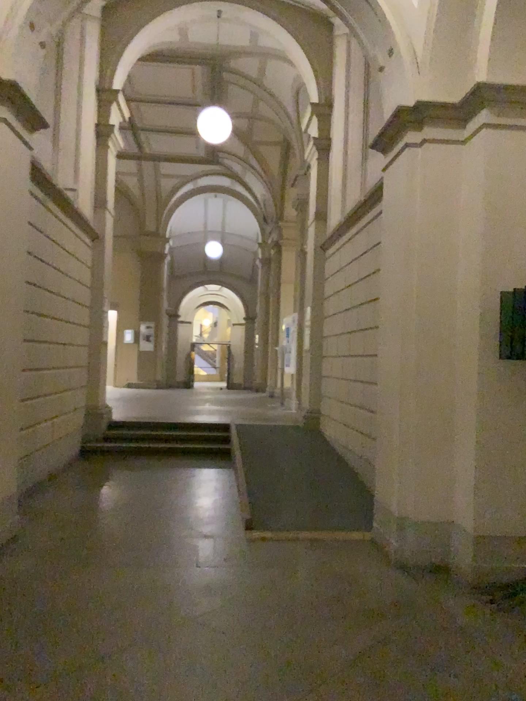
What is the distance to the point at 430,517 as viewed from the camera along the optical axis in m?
3.86

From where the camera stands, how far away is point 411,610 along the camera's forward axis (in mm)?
3178

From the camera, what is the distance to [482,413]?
3.57 m

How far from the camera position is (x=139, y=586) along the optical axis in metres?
3.36

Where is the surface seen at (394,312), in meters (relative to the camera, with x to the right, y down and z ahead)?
(0.93, -0.22, 4.12)

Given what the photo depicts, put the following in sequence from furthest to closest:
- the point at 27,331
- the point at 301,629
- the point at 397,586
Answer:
the point at 27,331 → the point at 397,586 → the point at 301,629

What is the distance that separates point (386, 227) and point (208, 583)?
2692 millimetres

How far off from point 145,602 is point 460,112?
3.51 m

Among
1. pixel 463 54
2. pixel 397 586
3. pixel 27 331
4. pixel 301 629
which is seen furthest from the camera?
pixel 27 331

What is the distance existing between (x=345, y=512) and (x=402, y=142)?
9.78 ft

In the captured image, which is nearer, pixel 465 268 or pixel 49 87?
pixel 465 268

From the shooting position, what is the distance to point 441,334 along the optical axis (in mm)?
3818

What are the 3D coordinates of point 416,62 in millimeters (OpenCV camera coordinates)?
(1058, -1918, 4008)

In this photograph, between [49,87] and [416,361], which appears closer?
[416,361]

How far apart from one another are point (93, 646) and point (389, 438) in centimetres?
229

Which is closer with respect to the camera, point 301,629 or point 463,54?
point 301,629

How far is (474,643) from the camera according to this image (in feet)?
9.34

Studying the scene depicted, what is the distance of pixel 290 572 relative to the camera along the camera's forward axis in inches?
144

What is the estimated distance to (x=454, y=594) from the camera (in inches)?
135

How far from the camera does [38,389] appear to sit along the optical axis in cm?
491

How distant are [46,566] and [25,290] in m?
1.97

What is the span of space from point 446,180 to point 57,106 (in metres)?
3.17

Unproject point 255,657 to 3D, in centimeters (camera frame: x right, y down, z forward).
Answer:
(-3, 141, 263)
